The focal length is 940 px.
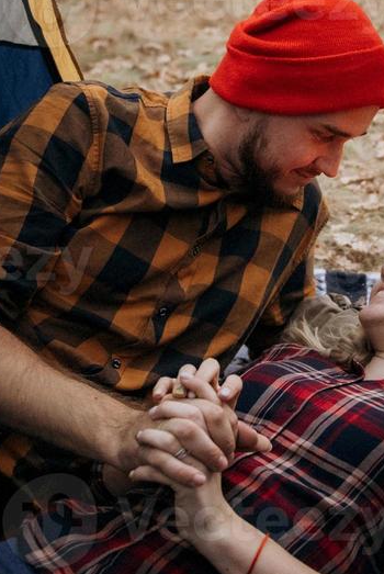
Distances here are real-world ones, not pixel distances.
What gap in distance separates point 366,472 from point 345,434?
102mm

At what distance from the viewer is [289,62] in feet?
7.79

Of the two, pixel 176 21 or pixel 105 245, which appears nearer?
pixel 105 245

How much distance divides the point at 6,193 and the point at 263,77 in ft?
2.33

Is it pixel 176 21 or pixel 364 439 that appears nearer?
pixel 364 439

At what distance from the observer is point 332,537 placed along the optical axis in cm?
201

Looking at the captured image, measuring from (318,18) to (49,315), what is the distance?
1.03 metres

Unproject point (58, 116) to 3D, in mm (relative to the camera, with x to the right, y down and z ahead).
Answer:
(-328, -421, 2355)

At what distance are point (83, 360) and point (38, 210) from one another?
1.33 feet

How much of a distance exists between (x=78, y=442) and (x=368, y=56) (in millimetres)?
1206

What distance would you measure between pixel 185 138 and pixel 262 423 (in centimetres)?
78

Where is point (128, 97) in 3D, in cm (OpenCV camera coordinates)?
(-17, -51, 254)

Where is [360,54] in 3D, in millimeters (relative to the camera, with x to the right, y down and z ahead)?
(432, -597, 2392)

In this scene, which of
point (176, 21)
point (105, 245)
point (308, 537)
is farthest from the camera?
point (176, 21)

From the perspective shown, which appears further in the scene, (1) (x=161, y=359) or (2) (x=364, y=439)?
(1) (x=161, y=359)

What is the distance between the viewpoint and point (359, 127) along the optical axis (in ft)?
8.16

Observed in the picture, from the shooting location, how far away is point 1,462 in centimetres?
239

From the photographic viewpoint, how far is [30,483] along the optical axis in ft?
7.82

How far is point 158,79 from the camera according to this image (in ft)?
22.0

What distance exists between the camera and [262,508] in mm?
2058

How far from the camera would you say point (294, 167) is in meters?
2.46

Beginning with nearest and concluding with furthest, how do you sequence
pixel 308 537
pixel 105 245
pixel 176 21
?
1. pixel 308 537
2. pixel 105 245
3. pixel 176 21

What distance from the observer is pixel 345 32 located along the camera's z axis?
2.41m
